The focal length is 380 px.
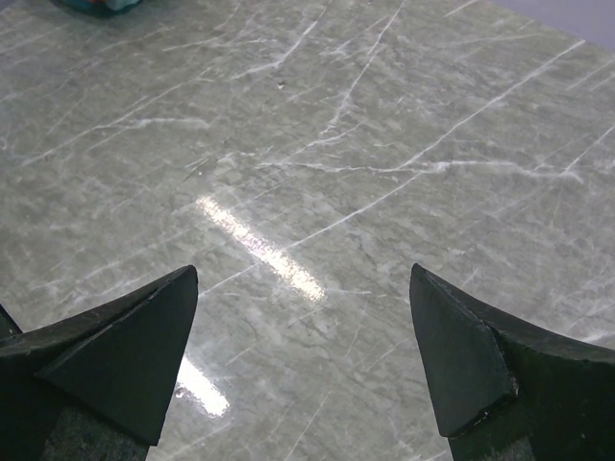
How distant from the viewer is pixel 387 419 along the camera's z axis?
33.4 cm

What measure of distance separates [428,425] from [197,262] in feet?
0.909

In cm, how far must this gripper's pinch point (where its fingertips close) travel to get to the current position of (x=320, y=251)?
25.4

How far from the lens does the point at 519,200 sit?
0.405 metres

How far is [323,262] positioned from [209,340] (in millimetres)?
139

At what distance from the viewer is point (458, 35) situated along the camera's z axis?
50.6cm

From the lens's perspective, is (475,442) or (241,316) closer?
(475,442)

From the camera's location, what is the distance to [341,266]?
0.393 meters

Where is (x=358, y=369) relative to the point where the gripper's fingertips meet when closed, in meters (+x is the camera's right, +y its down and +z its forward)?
(0.047, 0.113, 0.204)

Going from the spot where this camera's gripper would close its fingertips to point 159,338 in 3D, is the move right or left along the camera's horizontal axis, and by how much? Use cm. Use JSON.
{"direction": "left", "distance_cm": 4.2}

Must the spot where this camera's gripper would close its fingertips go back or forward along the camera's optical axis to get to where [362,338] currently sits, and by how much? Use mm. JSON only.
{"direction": "forward", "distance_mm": 214}

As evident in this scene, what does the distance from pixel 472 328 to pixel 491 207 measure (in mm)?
353

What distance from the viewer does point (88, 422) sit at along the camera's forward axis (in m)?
0.080

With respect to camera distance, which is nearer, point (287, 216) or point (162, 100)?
point (287, 216)

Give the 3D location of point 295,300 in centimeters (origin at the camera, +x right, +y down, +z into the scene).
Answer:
(-2.0, 7.3, 38.4)

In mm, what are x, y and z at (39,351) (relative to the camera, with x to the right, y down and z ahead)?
(-51, 23, 69)

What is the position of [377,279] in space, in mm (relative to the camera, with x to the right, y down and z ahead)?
(63, 52, 384)

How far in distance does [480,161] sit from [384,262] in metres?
0.165

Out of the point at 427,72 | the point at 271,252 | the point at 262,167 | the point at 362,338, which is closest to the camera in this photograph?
the point at 362,338

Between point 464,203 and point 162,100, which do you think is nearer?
point 464,203

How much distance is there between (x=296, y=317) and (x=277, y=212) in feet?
0.390

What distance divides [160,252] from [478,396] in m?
0.394

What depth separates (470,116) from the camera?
45.2 cm

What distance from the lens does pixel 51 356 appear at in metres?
0.069

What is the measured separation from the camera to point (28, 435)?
66mm

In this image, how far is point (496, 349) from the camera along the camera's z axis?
78 millimetres

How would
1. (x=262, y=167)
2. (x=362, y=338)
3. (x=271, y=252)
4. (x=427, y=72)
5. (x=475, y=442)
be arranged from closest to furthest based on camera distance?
1. (x=475, y=442)
2. (x=362, y=338)
3. (x=271, y=252)
4. (x=262, y=167)
5. (x=427, y=72)
